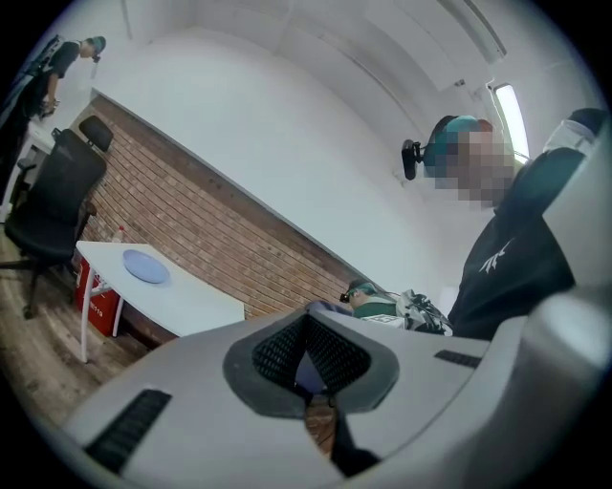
farther one between the point at (x=176, y=275) and the point at (x=383, y=217):
point at (x=383, y=217)
farther from camera (the point at (x=316, y=118) vs the point at (x=226, y=148)):
point at (x=316, y=118)
sensor-to-point at (x=416, y=129) distance (mm):
1173
distance from camera to the point at (x=263, y=308) (mm):
1016
sensor-to-point at (x=209, y=238) distance (mm):
884
